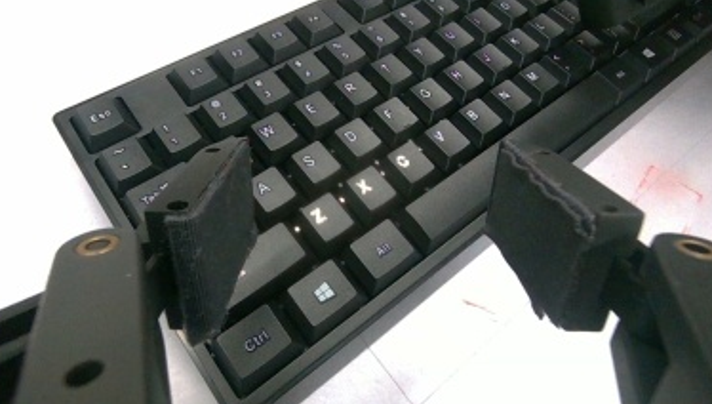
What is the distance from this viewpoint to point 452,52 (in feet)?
0.593

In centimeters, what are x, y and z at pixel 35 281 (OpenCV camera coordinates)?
(-10.8, 2.7, 13.4)

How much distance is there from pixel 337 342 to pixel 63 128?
0.400ft

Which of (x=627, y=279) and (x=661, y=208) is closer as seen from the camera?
(x=627, y=279)

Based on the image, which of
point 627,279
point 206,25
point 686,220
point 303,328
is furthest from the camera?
point 206,25

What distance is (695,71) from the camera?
21.9 cm

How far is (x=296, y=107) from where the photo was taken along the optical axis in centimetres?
15.5

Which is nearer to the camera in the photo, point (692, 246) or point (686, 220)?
point (692, 246)

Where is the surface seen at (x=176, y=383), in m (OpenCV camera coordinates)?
(-0.055, 0.056, 0.123)

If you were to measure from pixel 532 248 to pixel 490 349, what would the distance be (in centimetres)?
7.7

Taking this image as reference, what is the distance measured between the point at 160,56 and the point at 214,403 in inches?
5.96

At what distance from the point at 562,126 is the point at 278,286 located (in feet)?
0.420

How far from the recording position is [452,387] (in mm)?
132

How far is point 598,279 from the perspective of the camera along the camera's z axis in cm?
6.6

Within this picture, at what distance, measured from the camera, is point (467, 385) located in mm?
133

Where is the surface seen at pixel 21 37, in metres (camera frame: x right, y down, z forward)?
(-0.153, -0.075, 0.184)

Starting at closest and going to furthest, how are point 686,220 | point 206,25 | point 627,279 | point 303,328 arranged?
point 627,279
point 303,328
point 686,220
point 206,25

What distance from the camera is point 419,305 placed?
144 millimetres

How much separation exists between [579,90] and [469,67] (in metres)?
0.049

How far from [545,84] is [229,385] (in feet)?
0.542

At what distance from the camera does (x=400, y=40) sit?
180mm

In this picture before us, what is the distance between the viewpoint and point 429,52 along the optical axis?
0.177 metres

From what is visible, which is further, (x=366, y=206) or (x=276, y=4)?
(x=276, y=4)
